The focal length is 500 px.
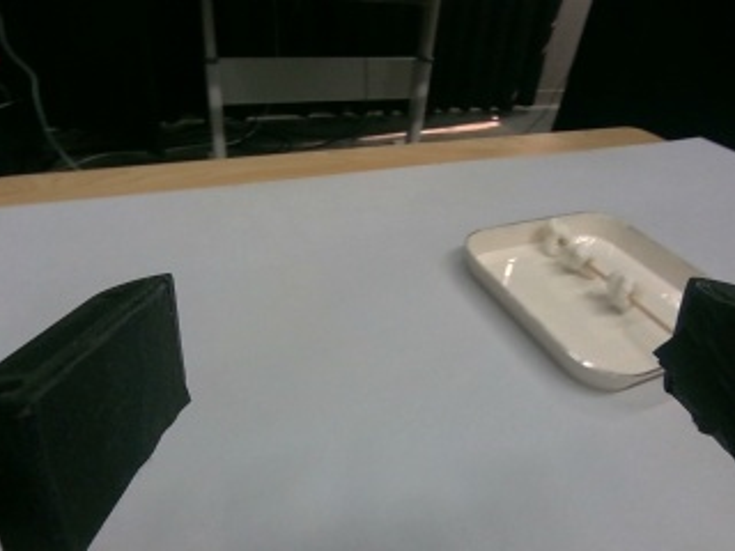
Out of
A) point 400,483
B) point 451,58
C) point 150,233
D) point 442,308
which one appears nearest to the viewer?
point 400,483

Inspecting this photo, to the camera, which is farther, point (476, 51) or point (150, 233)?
point (476, 51)

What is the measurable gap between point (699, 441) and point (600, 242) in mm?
186

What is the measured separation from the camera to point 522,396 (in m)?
0.262

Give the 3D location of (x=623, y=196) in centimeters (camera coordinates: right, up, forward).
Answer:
(24.5, 7.6, 47.0)

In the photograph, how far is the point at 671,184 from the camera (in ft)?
1.646

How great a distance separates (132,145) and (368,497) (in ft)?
5.591

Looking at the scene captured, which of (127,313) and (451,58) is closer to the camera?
(127,313)

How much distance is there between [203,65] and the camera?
1675mm

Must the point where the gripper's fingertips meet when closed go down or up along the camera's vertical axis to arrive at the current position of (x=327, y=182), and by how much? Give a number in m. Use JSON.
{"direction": "up", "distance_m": 0.090}

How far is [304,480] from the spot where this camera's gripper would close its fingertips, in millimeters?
134

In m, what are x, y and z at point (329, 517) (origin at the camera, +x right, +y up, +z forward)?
(-0.015, -0.098, 0.201)

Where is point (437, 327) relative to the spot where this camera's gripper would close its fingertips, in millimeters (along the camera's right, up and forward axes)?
(30, -23, 186)

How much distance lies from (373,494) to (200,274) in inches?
7.17

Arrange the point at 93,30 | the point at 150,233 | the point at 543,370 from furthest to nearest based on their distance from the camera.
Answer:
the point at 93,30 → the point at 150,233 → the point at 543,370

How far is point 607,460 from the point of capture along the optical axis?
0.233 metres

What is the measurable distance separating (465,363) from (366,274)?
3.78 inches

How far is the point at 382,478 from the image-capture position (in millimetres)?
217

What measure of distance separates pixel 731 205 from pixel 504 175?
8.76 inches

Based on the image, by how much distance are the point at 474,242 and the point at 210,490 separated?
23.4cm

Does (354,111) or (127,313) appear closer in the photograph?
(127,313)

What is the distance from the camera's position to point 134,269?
319 millimetres

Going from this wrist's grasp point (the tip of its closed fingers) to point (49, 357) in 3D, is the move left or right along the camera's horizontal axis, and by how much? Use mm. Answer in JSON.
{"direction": "left", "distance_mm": 51}

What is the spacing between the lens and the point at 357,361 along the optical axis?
272 millimetres

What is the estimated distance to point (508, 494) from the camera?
215 mm

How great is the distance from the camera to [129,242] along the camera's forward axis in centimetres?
34.3

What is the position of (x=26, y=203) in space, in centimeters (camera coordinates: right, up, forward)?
(-27.7, 5.9, 40.7)
